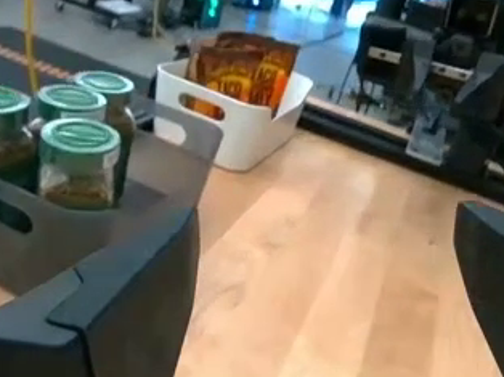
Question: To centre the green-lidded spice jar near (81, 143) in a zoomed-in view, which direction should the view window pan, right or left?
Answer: left

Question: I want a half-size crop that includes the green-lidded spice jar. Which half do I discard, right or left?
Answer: right

